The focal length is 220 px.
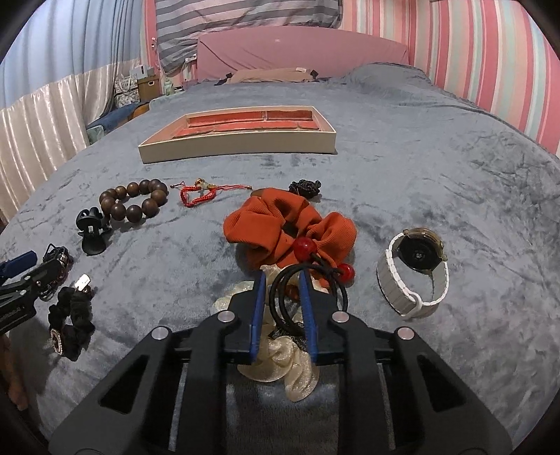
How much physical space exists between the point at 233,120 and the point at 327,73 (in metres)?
1.563

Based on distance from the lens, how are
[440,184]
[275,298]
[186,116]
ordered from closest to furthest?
[275,298], [440,184], [186,116]

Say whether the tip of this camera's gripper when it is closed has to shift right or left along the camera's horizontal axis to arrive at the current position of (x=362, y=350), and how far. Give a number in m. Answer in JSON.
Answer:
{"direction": "right", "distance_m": 0.026}

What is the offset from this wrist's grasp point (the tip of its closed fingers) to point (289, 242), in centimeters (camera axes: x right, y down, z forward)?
(0.5, -2.3, 1.9)

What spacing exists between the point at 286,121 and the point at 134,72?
2.193 m

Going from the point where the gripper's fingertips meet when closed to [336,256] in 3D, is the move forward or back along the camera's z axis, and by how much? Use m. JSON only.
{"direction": "forward", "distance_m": 0.019}

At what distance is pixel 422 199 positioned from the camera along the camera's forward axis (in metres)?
0.232

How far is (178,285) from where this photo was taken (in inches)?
5.69

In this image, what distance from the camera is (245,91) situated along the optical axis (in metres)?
0.914

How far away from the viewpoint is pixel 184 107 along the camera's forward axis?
2.332ft

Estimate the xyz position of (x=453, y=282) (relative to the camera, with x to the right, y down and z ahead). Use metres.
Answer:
(0.159, 0.055, 0.145)

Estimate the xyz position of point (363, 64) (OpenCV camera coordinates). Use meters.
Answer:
(0.689, -1.296, 1.332)

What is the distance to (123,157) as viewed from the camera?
361mm

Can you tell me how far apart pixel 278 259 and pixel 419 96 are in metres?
0.924

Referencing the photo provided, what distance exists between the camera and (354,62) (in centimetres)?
143.5

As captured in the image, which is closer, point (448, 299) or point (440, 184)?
point (448, 299)

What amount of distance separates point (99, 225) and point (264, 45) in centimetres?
199.4

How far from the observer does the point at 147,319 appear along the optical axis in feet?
0.388

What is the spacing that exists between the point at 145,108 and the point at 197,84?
579 millimetres

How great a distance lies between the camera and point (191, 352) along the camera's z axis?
0.062 metres

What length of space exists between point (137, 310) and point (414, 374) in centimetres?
16.5

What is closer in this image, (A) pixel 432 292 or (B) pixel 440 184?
(A) pixel 432 292

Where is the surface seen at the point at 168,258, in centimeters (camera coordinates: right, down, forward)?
(-9.4, 3.0, 16.3)

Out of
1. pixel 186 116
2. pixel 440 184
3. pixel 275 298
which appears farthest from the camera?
pixel 186 116

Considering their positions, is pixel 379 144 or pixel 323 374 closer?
pixel 323 374

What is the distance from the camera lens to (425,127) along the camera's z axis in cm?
46.7

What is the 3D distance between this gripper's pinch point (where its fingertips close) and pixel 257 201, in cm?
6.5
